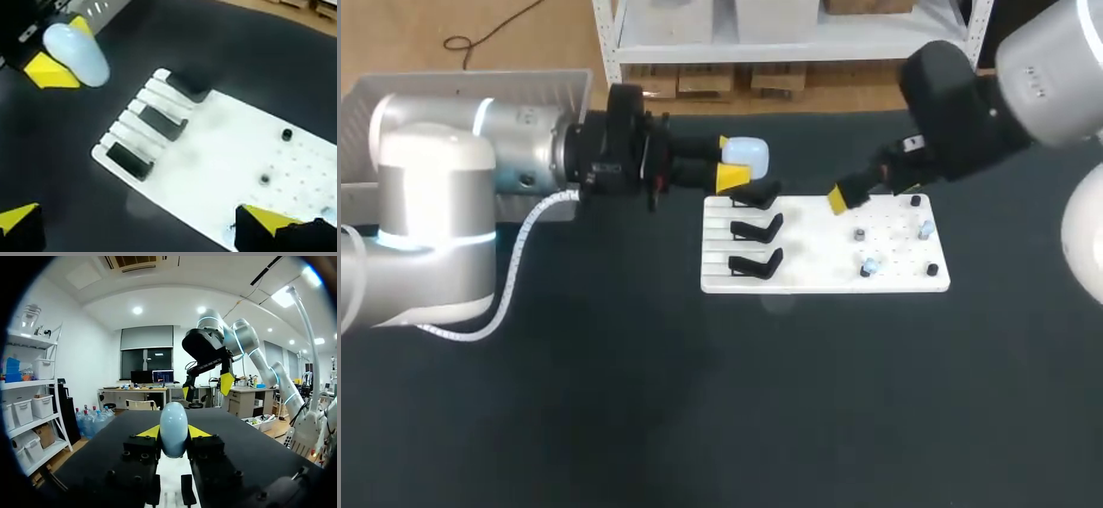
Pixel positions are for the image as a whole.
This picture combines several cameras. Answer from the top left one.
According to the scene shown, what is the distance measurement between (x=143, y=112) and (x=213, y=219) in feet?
0.489

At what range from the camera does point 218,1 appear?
0.447m

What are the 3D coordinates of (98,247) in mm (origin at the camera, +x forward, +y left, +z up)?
(279, 79, -141)

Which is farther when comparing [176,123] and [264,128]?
[176,123]

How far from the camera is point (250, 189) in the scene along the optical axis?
10.79 inches

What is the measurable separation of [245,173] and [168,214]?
0.315 feet

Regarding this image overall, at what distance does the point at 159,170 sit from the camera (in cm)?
30.7

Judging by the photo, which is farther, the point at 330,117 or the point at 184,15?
the point at 184,15

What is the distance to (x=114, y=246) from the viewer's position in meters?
0.277

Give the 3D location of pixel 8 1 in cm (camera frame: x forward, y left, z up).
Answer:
(20.2, 15.1, 11.8)

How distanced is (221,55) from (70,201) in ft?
0.957

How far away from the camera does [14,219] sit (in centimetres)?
8.0

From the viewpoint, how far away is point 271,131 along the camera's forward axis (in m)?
0.300

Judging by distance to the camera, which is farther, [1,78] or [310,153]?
[1,78]

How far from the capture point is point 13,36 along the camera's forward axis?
0.216 meters

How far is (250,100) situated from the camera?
1.091 feet

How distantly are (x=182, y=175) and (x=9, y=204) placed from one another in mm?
252
